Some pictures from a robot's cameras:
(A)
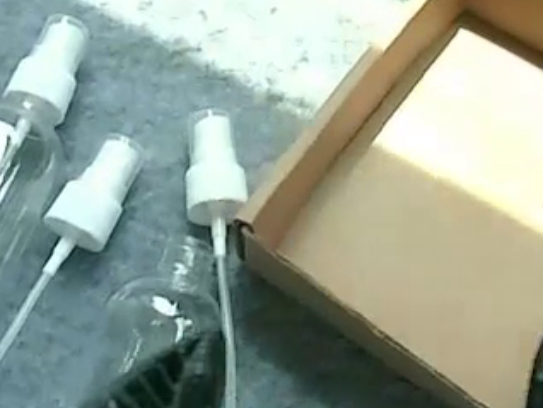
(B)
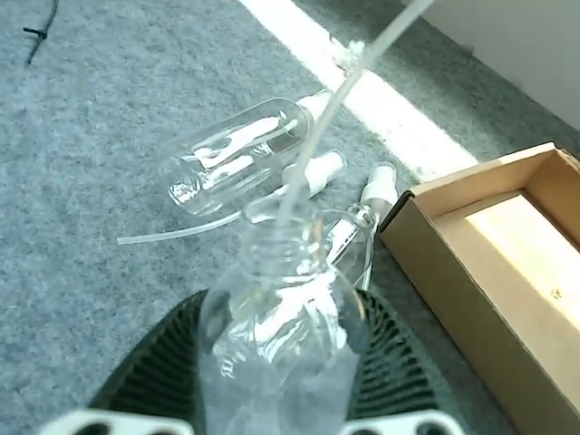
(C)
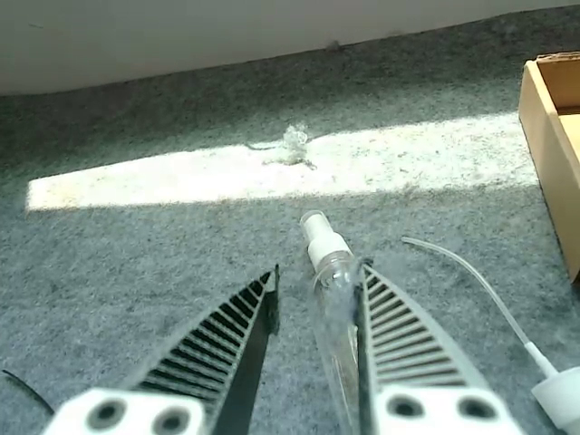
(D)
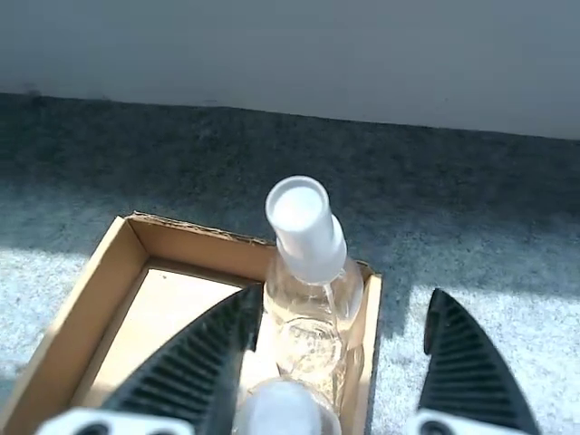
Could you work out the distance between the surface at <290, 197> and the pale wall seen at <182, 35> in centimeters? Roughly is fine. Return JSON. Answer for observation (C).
{"estimate_cm": 25}
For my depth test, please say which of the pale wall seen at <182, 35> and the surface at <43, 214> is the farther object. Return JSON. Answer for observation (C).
{"estimate": "pale wall seen at <182, 35>"}
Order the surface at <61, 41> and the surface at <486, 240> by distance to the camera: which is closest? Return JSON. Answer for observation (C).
{"estimate": "surface at <486, 240>"}
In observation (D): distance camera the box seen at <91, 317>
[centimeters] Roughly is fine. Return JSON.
{"estimate_cm": 22}
